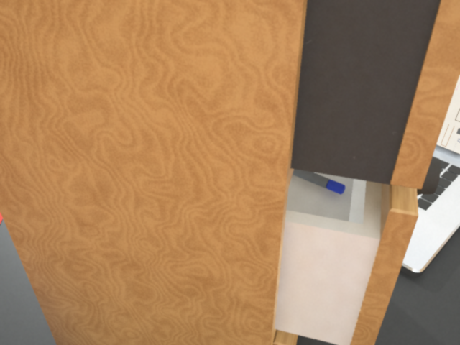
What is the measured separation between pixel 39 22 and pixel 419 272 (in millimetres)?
420

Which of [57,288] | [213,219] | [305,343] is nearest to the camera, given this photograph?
[213,219]

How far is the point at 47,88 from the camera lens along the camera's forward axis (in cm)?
18.5

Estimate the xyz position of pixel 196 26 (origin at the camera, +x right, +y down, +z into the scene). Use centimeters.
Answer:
(-1.1, -4.9, 15.1)

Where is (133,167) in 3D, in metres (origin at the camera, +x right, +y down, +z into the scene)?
(-0.043, -0.002, 0.198)

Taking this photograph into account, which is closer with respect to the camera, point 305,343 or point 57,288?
point 57,288

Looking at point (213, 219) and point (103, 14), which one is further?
point (213, 219)

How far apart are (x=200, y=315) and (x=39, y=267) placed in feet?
0.34

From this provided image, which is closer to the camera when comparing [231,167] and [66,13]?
[66,13]

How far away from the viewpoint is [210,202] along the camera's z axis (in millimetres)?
197

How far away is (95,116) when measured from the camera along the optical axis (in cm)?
18.7

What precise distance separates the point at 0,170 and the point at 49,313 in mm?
122

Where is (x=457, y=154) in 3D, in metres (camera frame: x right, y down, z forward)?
(0.308, -0.024, 0.604)

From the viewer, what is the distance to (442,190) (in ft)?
1.81

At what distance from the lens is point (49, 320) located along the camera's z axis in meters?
0.31

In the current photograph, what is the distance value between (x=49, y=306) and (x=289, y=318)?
0.16 m

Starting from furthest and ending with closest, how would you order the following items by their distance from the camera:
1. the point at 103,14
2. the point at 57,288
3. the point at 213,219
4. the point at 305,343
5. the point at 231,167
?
the point at 305,343
the point at 57,288
the point at 213,219
the point at 231,167
the point at 103,14

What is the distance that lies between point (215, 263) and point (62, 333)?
0.16 meters

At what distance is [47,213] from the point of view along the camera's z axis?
9.27 inches

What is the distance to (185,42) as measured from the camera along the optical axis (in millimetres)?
155

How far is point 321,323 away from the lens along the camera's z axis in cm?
25.1

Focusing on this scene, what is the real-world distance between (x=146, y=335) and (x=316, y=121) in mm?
183

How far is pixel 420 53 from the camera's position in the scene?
5.94 inches
